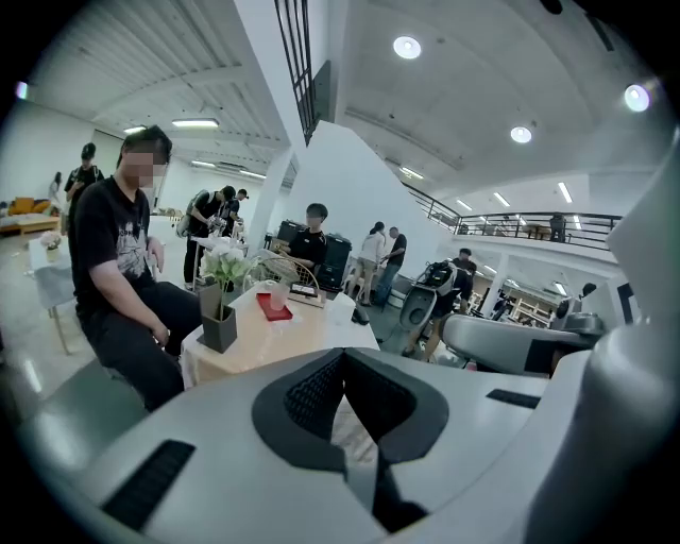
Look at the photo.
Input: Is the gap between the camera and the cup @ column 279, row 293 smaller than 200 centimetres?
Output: yes
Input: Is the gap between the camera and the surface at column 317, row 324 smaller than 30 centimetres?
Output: no
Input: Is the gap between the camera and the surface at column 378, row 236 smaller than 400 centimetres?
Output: yes
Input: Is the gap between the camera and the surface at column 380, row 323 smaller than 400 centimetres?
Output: yes
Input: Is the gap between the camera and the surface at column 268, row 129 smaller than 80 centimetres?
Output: no
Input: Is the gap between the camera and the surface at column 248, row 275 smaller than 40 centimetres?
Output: no
